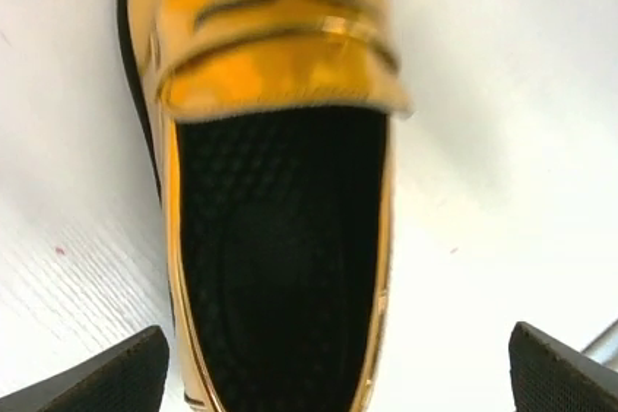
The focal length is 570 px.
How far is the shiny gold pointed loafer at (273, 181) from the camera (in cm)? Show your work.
True span ≈ 7.7 cm
Edges: (163, 201), (392, 161)
Apparent span = √((392 - 163)² + (201 - 161)²) = 232 px
Distance = focal length · true span / apparent span = 570 · 7.7 / 232 = 18.9 cm
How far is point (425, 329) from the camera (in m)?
0.290
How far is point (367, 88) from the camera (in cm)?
17.9
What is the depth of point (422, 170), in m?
0.279
